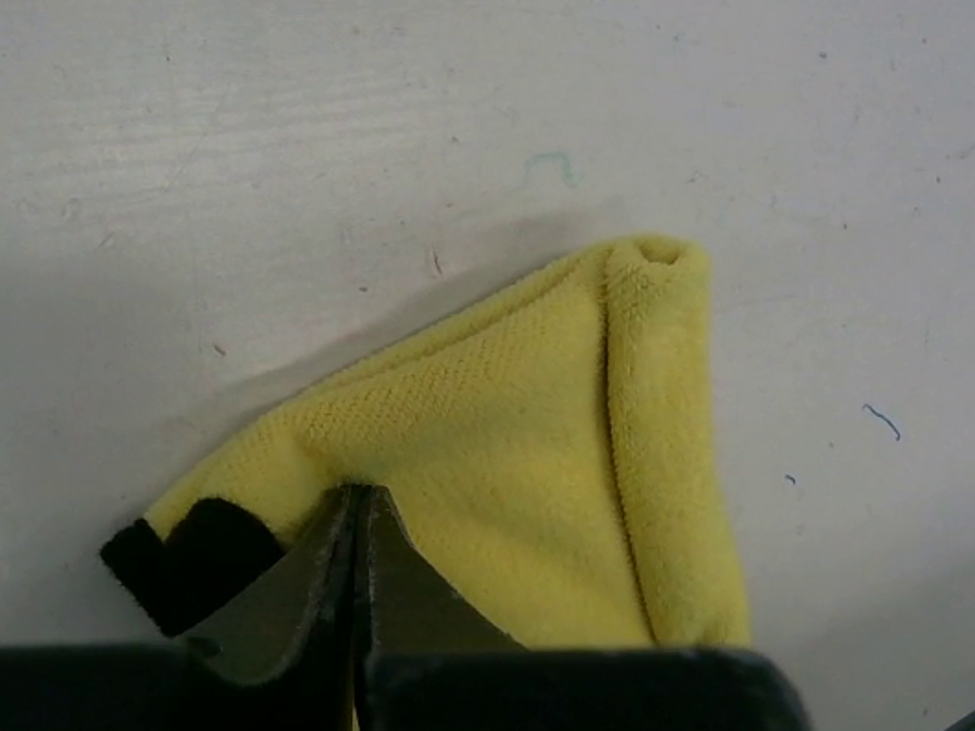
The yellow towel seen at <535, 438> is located 1.6 in from the end effector's fingertips.
